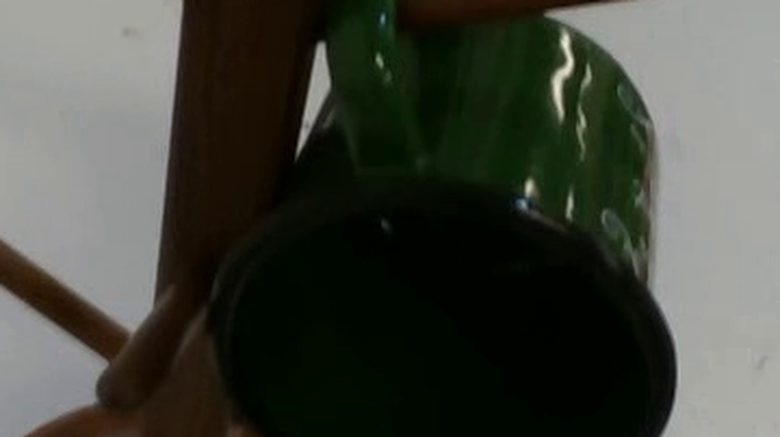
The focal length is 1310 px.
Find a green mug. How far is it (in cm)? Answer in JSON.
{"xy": [443, 332], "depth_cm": 29.4}
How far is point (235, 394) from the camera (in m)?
0.266
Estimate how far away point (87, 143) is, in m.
0.581
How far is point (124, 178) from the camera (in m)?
0.574
